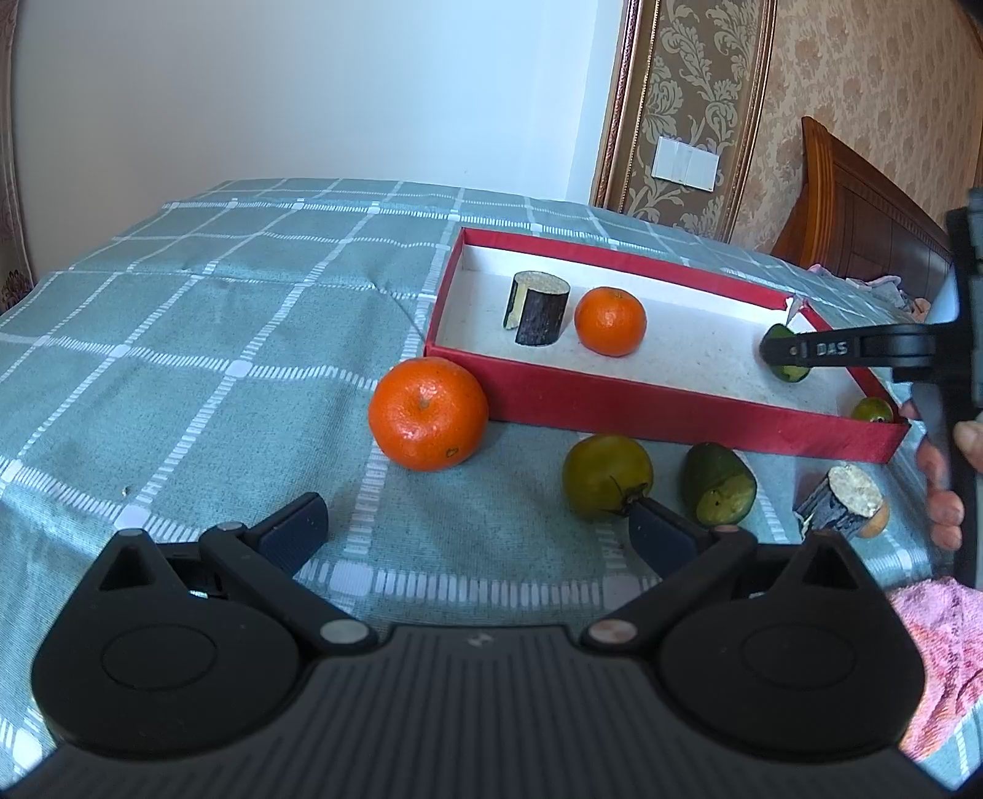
Query: Which 3D move takes the yellow-green fruit located at 606,470 to the wooden headboard located at 851,223, stated as camera left/right, up/down and forward/back distances? Measure in meters. Count right and down and forward as positive.
Result: (1.032, -0.507, 0.777)
Query: Please say whether the wooden headboard located at 851,223 appears left or right of the mandarin located at 428,409 in the photo.
Result: right
Query: Taking the dark cut cylinder located at 537,300 as reference, does the wooden headboard located at 851,223 lie to the right or left of it in the picture?
Result: right
Query: width of the mandarin located at 428,409 more than 0.02 m? (yes/no)
Result: yes
Query: For grasp planning: is the width of the yellow-green fruit located at 606,470 less than 0.051 m? (yes/no)
Result: yes
Query: In the displayed image, does the yellow-green fruit located at 606,470 lie down or up relative to the dark cut cylinder located at 537,300?
Result: down
Query: If the mandarin located at 428,409 were pushed to the wooden headboard located at 851,223, would it move closer to the viewer or farther from the viewer?
Result: farther
Query: Judging by depth from the camera, is the dark cut cylinder located at 537,300 closer or farther than the mandarin located at 428,409?
Result: farther
